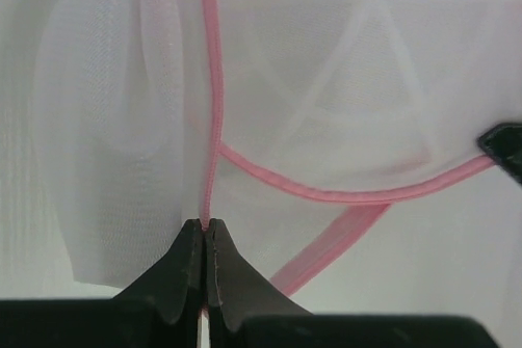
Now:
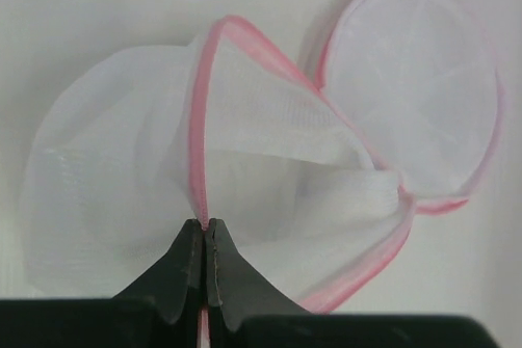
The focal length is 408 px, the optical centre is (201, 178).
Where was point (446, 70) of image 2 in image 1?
out of view
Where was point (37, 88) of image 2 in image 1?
out of view
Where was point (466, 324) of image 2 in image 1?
on the gripper
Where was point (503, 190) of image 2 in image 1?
out of view
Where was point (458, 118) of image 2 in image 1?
out of view
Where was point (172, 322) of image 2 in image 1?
on the gripper
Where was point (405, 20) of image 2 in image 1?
out of view
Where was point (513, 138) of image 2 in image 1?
out of view
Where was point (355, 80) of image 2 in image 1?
out of view
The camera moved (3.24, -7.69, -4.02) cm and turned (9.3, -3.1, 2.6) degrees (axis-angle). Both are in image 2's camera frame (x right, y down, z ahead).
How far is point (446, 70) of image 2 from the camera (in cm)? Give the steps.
Same point in image 1: out of view, so can't triangulate
Depth ≈ 30.5 cm
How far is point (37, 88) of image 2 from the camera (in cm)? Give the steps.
Same point in image 1: out of view, so can't triangulate
Depth ≈ 21.0 cm
